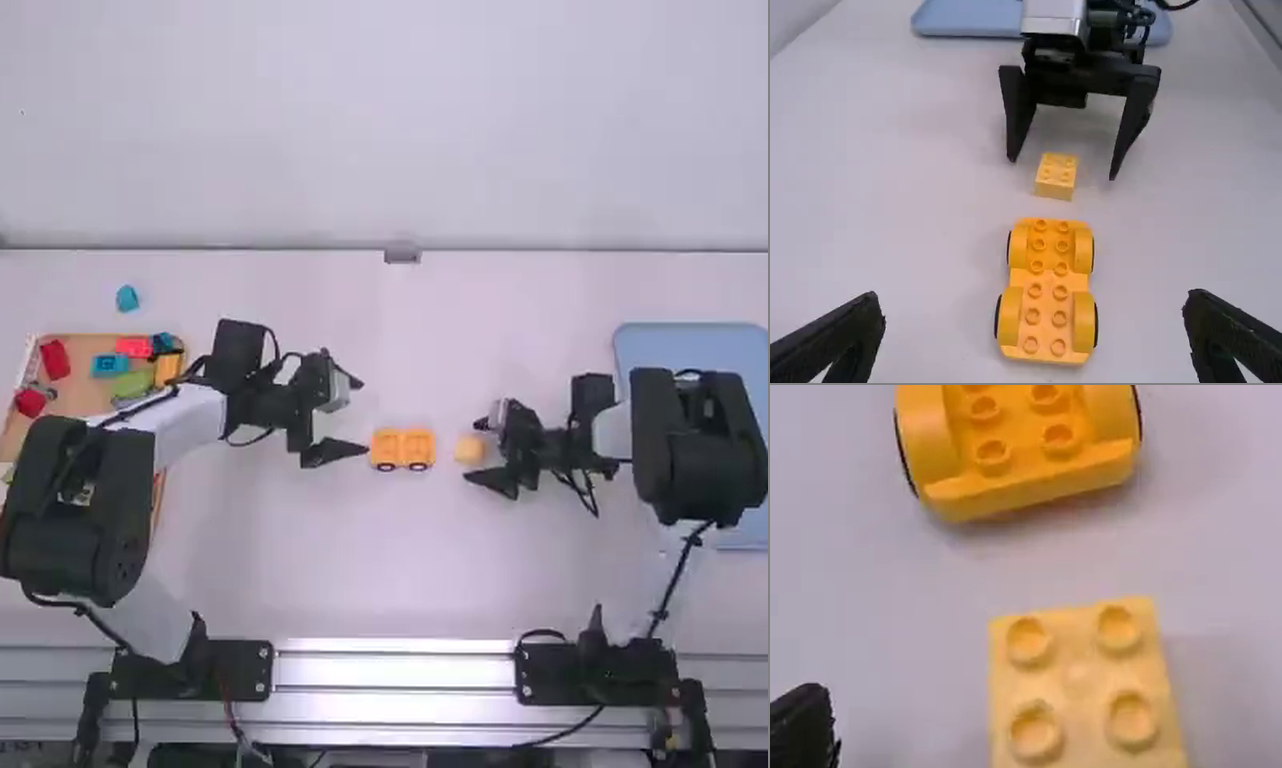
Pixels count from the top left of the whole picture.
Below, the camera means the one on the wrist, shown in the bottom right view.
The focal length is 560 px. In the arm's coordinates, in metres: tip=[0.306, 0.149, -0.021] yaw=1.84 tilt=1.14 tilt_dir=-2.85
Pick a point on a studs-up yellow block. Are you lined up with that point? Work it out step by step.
Studs-up yellow block: at (1087, 716)
Where the gripper would land if lowered vertically: (1078, 715)
Offset right in the picture ≈ 0.002 m
Offset up in the picture ≈ 0.000 m
Picture right, in the arm's axes = (cos(yaw), sin(yaw)) = (cos(1.84), sin(1.84)) = (-0.266, 0.964)
Picture up, in the arm's axes = (-sin(yaw), cos(yaw)) = (-0.964, -0.266)
Move = offset right × picture right + offset up × picture up = 0.002 × (-0.266, 0.964) + 0.000 × (-0.964, -0.266) = (-0.001, 0.002) m
Target = tip + move = (0.306, 0.149) + (-0.001, 0.002) = (0.305, 0.151) m
Distance to move = √((-0.001)² + 0.002²) = 0.002 m
Lined up (within 0.02 m)? 0.002 < 0.02, so yes
